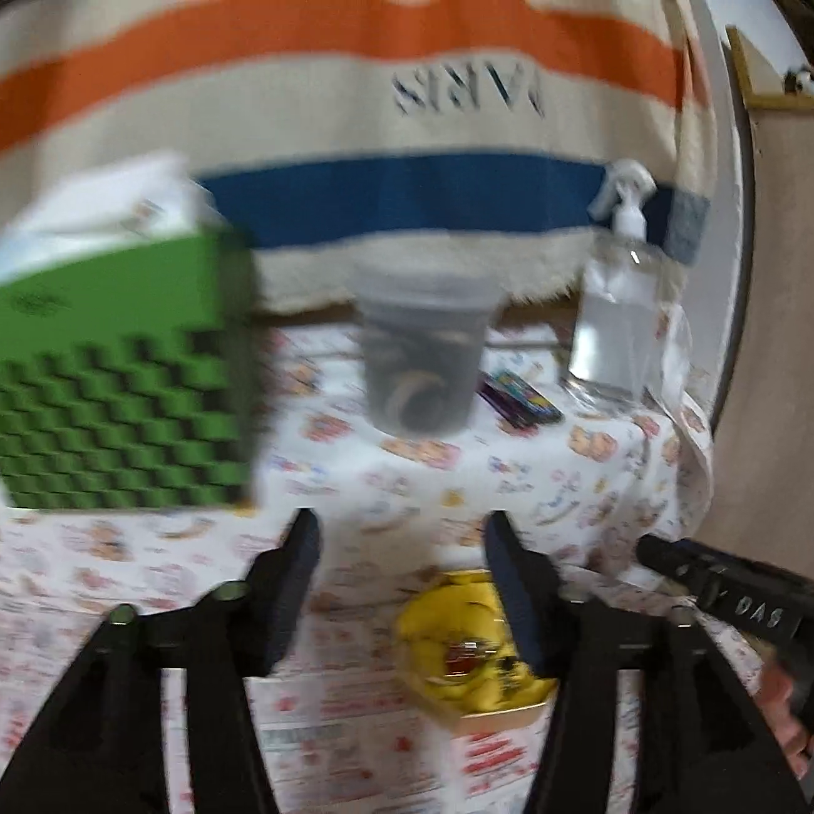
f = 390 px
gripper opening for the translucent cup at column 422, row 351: 77 mm
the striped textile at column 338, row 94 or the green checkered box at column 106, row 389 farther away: the striped textile
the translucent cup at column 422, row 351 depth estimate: 220 mm
